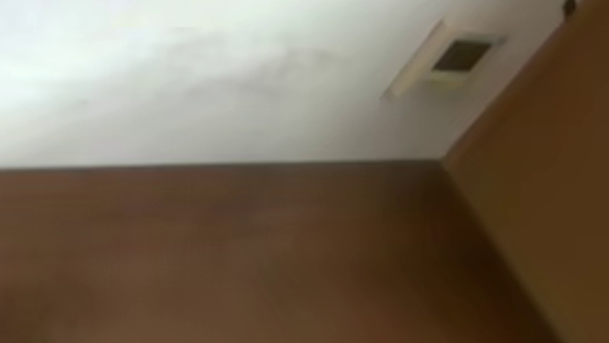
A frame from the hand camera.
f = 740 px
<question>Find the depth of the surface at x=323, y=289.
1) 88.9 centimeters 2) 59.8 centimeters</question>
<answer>1</answer>
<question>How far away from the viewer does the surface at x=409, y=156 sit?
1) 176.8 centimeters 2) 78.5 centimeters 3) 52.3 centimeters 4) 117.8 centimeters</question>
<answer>4</answer>
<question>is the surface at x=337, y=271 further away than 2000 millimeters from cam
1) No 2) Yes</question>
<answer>1</answer>
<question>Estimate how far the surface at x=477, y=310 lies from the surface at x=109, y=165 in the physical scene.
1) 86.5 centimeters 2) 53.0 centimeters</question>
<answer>2</answer>
